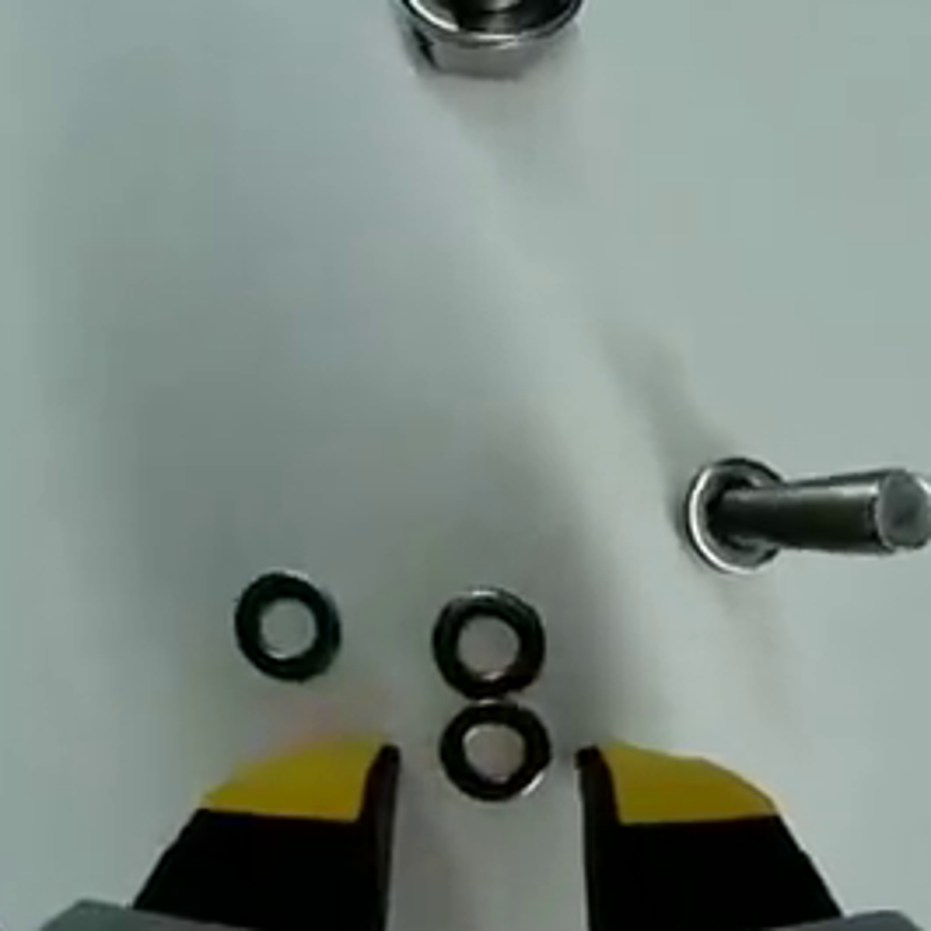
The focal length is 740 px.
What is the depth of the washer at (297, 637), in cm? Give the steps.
Real size ≈ 2.0 cm
Opposite edges: (248, 588), (327, 667)
Size in the image = √((327 - 248)² + (667 - 588)²) = 112 px
Distance from the camera = focal length · real size / size in the image = 740 · 2.0 / 112 = 13.2 cm
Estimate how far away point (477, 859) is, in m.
0.121
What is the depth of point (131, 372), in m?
0.134
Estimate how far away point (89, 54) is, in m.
0.143
